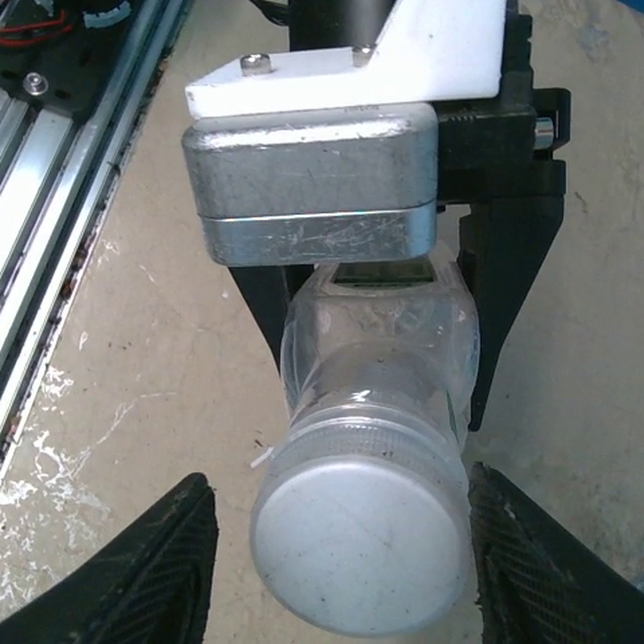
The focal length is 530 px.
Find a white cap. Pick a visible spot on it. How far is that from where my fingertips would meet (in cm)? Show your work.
Where the fingertips would meet: pixel (341, 498), depth ≈ 9.6 cm
White cap: pixel (364, 549), depth ≈ 8.7 cm
Ahead = object depth − fingertip depth = 8.7 − 9.6 = -0.9 cm
Right of the fingertips ≈ 0.4 cm
Down from the fingertips ≈ 0.6 cm
Distance = √(ahead² + right² + down²) = √((-0.9)² + 0.4² + 0.6²) = 1.2 cm
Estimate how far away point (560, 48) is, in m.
0.514
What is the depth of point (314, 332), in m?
0.141
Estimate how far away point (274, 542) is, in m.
0.090
